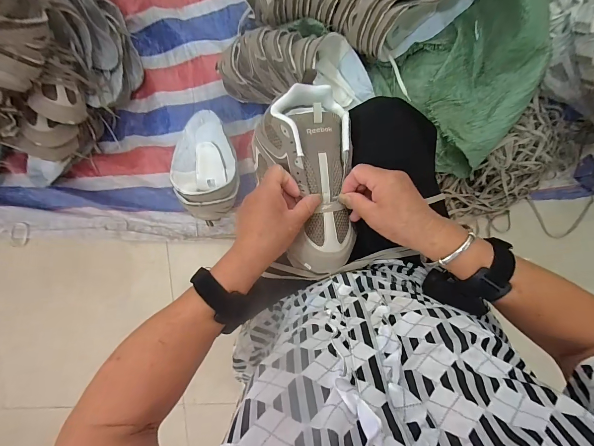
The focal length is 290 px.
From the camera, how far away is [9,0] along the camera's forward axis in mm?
505

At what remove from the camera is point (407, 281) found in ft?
1.170

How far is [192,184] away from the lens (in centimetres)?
77.4

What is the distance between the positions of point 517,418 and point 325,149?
0.298 m

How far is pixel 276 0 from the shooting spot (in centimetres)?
64.3

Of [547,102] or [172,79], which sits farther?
[172,79]

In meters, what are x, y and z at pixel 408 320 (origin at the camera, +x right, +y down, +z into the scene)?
(0.104, 0.090, 0.262)

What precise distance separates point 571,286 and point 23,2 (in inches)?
36.53

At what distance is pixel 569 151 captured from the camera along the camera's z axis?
0.695 m

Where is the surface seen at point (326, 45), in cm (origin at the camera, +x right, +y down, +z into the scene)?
(7.5, -45.3, 71.8)

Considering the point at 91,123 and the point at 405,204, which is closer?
the point at 405,204

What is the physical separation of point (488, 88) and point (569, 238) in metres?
0.459

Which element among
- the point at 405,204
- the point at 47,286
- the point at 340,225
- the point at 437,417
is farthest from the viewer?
the point at 47,286

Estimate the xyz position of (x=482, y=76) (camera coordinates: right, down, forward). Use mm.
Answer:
(416, -328, 619)

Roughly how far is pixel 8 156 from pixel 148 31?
0.551 metres

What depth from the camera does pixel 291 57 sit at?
633 mm

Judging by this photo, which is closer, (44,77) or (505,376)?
(505,376)

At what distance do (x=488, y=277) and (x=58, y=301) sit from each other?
124.0 centimetres

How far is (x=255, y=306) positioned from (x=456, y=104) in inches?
24.73

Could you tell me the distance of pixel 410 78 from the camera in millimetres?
703

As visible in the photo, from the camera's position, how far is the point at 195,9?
0.796 m

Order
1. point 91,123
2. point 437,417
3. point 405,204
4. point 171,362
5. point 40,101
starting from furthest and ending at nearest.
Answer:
point 91,123, point 40,101, point 405,204, point 171,362, point 437,417

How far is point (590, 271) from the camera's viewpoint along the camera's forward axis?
71.8 cm
